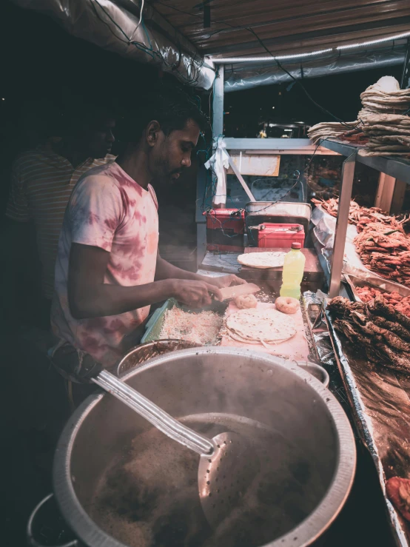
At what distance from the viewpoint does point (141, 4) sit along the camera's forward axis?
2891 millimetres

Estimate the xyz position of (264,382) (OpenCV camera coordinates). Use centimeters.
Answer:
(26, 47, 133)

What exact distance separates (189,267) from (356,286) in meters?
3.91

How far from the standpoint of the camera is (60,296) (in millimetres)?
2072

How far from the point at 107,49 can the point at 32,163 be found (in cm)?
129

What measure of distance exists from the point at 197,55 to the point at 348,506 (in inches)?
211

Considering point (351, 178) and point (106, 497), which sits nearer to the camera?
point (106, 497)

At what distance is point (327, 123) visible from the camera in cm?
432

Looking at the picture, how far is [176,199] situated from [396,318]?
6547mm

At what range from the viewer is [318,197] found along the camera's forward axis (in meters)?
6.23

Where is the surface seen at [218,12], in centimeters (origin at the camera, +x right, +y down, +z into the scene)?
(15, -278, 329)

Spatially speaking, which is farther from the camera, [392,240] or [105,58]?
[105,58]

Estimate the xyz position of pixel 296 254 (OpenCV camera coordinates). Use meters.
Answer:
(0.86, -0.18, 2.91)

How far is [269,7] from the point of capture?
10.7ft

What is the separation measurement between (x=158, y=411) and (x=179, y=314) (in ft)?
5.76

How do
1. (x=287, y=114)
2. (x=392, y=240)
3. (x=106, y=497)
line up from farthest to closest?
(x=287, y=114) > (x=392, y=240) > (x=106, y=497)

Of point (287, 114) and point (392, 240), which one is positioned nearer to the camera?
point (392, 240)

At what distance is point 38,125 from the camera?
355 centimetres

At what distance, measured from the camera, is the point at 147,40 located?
10.6 feet

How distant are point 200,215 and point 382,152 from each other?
6.17 metres

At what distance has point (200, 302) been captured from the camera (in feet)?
6.83

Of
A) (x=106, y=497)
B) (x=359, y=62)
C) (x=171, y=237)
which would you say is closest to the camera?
(x=106, y=497)

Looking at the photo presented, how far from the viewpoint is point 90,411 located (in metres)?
1.10
